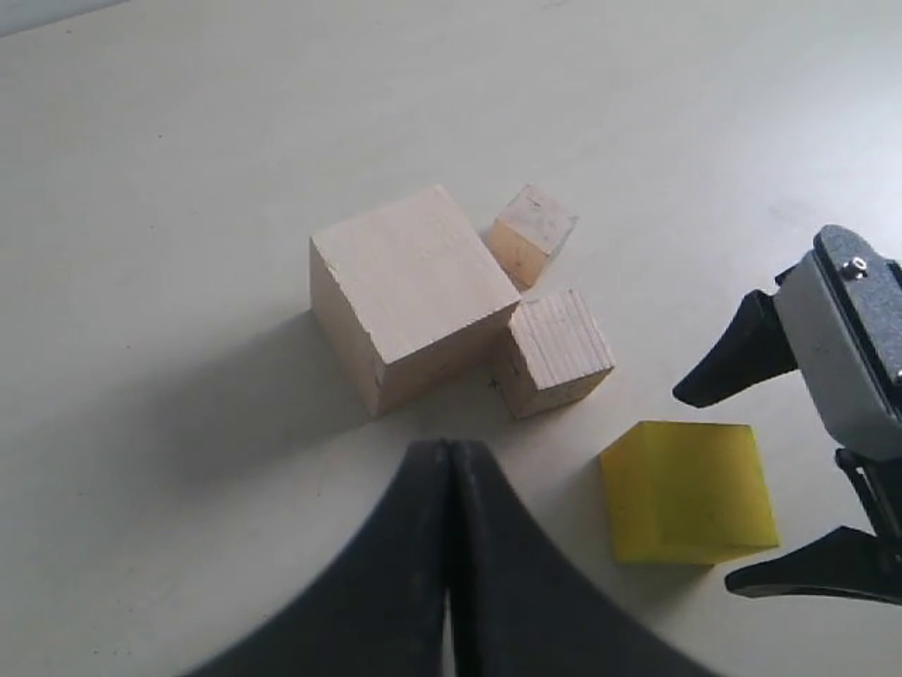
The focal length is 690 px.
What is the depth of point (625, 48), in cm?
56.8
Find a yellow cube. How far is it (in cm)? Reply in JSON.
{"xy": [684, 483], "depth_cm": 33.9}
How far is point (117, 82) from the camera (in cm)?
47.0
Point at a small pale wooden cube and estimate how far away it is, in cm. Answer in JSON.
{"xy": [553, 358], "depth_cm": 36.9}
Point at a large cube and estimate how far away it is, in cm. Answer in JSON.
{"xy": [412, 296], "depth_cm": 33.6}
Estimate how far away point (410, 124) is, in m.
0.494
